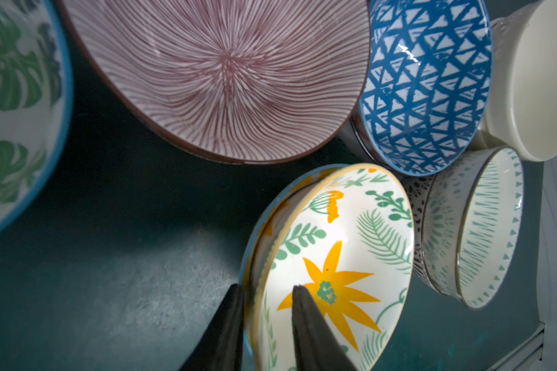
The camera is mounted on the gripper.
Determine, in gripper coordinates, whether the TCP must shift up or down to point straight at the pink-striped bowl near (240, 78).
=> To aim directly at the pink-striped bowl near (240, 78), the end effector must shift, in its own frame, up.
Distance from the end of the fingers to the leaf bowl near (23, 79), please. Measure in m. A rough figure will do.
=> The fingertips are 0.14 metres from the leaf bowl near (23, 79).
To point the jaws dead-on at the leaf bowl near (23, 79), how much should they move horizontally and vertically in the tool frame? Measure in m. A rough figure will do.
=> The sideways and vertical offset from the gripper's axis to the leaf bowl near (23, 79) is 0.11 metres left and 0.08 metres up.
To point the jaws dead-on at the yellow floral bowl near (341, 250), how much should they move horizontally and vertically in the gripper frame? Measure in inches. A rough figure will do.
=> To line the gripper up with the yellow floral bowl near (341, 250) in its own frame, it should move 2 inches right and 1 inch down.
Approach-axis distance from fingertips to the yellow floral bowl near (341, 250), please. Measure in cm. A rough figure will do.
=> Approximately 5 centimetres.
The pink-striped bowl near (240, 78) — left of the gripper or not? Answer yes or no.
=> Yes
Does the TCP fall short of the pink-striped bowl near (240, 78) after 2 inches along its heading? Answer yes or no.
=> Yes
